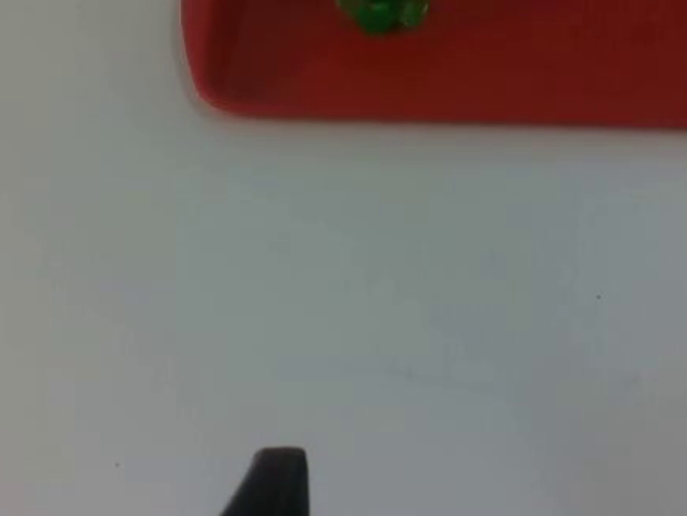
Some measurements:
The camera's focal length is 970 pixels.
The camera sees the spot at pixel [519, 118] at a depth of 566mm.
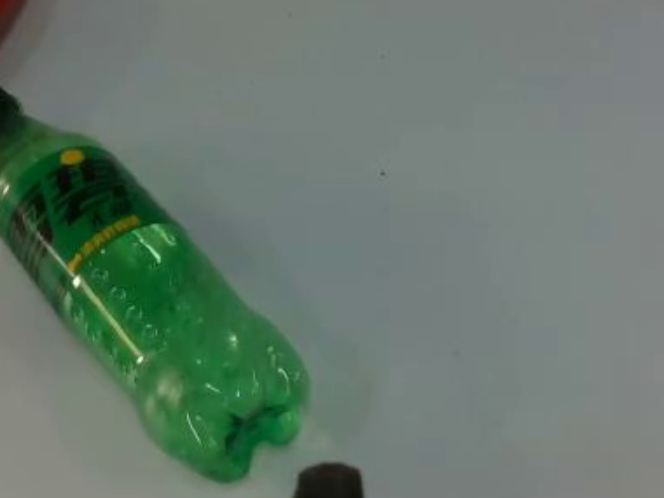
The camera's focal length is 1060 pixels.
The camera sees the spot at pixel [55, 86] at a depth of 582mm.
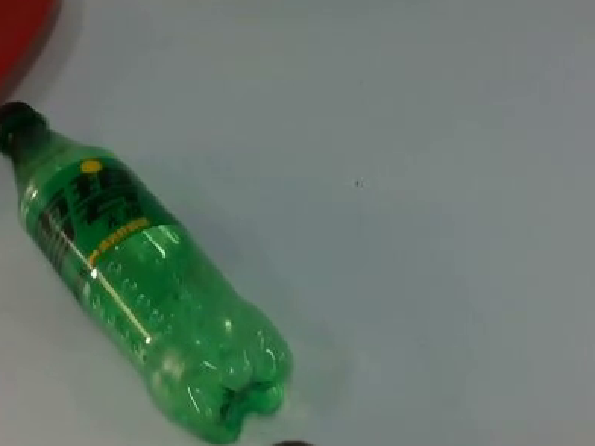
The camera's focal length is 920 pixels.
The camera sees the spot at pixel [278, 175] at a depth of 545mm.
